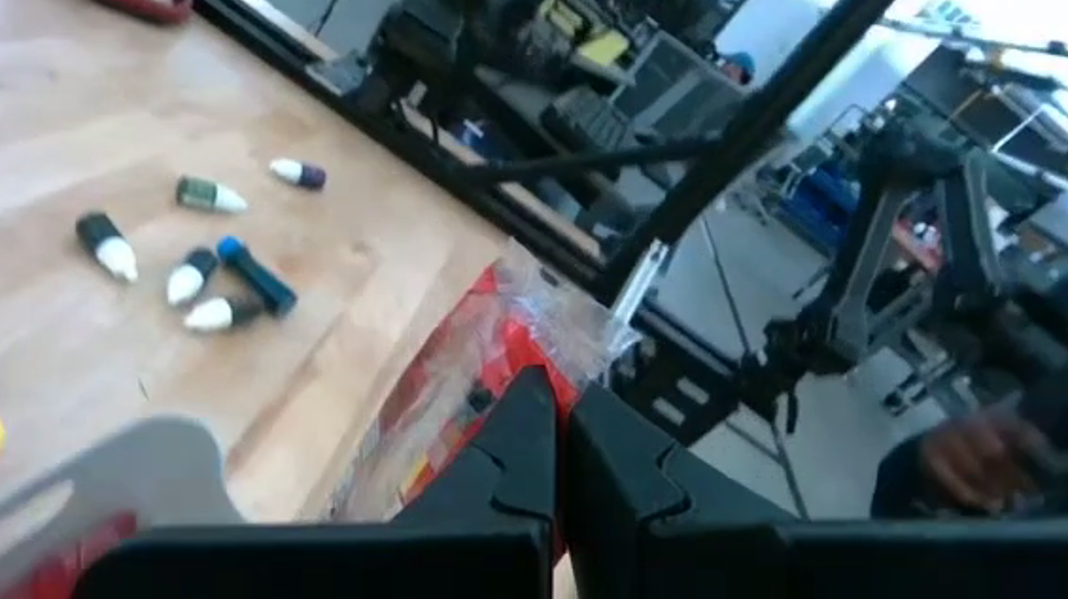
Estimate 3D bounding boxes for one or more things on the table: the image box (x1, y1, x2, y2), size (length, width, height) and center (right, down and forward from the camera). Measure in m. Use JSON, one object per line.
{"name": "small bottle with white cap", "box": [76, 212, 138, 282], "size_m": [0.047, 0.014, 0.018], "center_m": [-0.253, -0.028, 0.343]}
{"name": "small bottle with white cap", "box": [183, 297, 265, 333], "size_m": [0.044, 0.015, 0.017], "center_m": [-0.190, 0.012, 0.364]}
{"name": "small bottle with white cap", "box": [166, 248, 219, 306], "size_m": [0.041, 0.018, 0.016], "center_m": [-0.216, -0.012, 0.369]}

